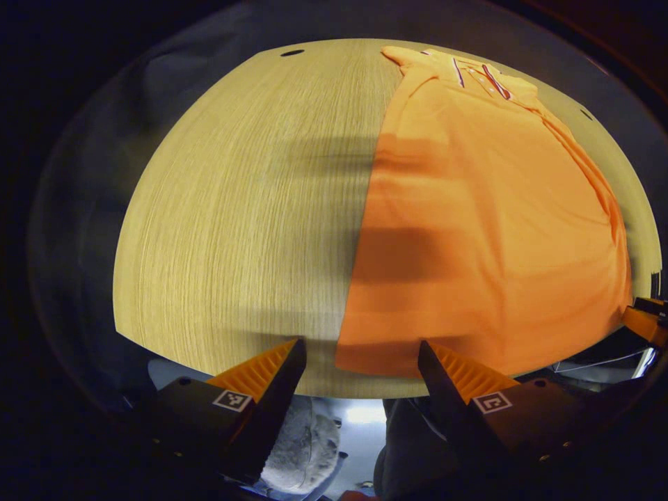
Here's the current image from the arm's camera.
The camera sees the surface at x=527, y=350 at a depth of 0.11 m.
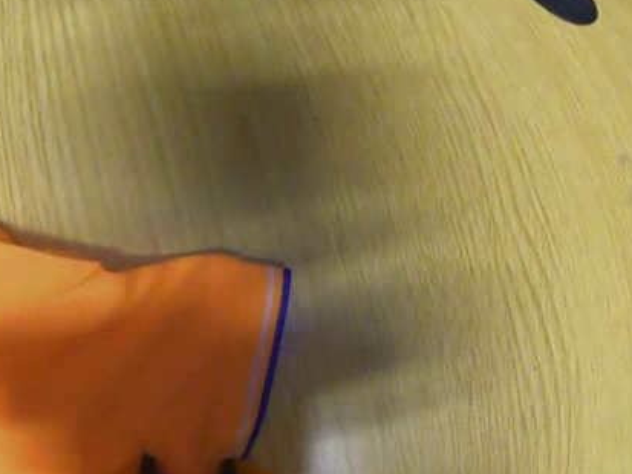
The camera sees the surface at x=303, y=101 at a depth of 0.16 m.
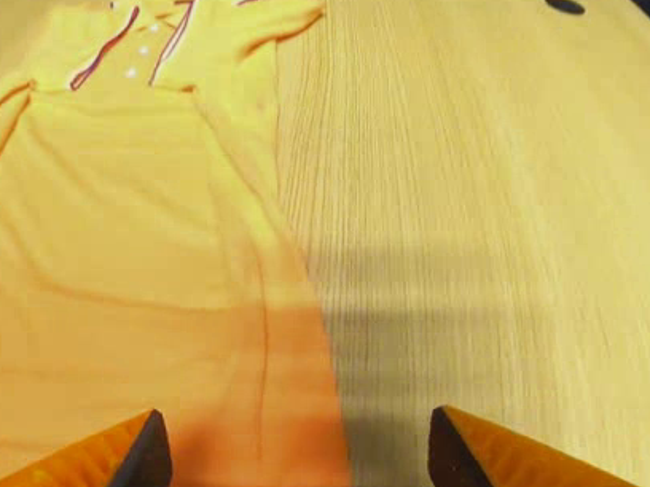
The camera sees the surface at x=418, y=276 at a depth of 0.27 m.
